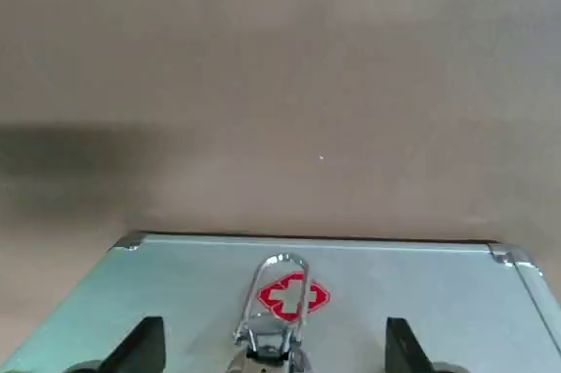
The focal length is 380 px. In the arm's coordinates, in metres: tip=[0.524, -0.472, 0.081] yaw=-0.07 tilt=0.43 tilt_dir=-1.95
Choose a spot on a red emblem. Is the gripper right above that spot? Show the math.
Red emblem: pixel (273, 296)
Where the gripper would land: (277, 324)
Offset right in the picture ≈ -0.007 m
Offset up in the picture ≈ -0.006 m (measured parallel to the ground, though from here the point appears above the landing spot)
Picture right, in the arm's axes = (cos(yaw), sin(yaw)) = (cos(-0.07), sin(-0.07)) = (0.998, -0.070)
Picture up, in the arm's axes = (-sin(yaw), cos(yaw)) = (0.070, 0.998)
Move = offset right × picture right + offset up × picture up = -0.007 × (0.998, -0.070) + (-0.006) × (0.070, 0.998) = (-0.007, -0.005) m
Goal = tip + move = (0.524, -0.472) + (-0.007, -0.005) = (0.517, -0.477) m
Length of the move = √((-0.007)² + (-0.005)²) = 0.009 m
Lined up (within 0.02 m)? 0.009 < 0.02, so yes
